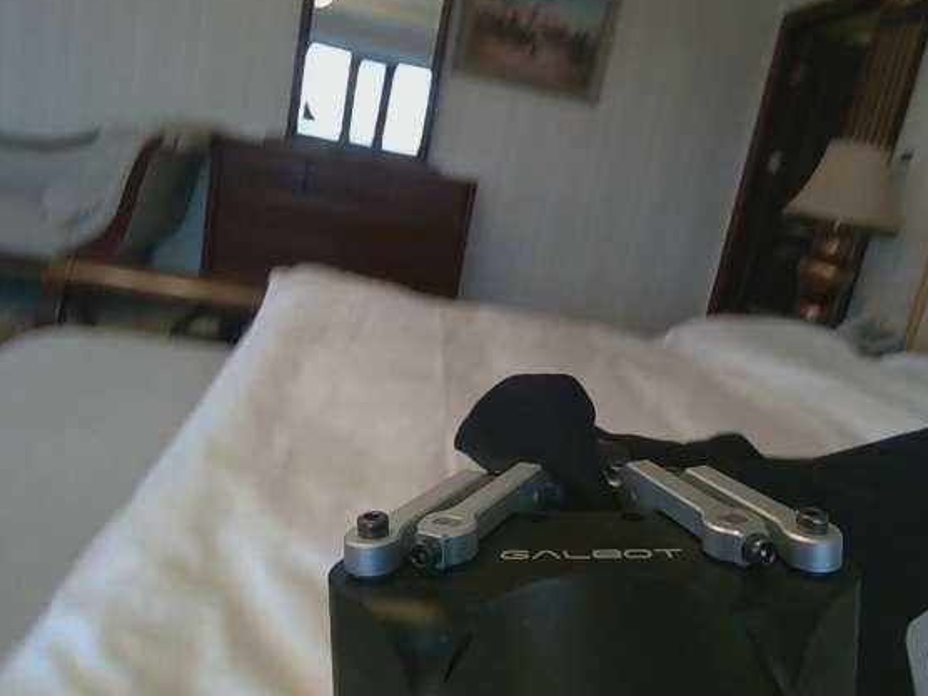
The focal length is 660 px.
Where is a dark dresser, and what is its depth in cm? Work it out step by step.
Pixel: (353, 211)
Edges: (209, 206), (468, 230)
Size in pixels = √((468 − 209)² + (230 − 206)²) = 260 px
Physical size ≈ 112.9 cm
Depth = focal length × physical size / size in pixels = 660 × 112.9 / 260 = 286.6 cm
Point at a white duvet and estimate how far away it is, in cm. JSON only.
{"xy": [326, 421], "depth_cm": 83.4}
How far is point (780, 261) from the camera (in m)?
3.56
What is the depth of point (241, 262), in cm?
290.6
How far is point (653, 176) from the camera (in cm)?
368.6
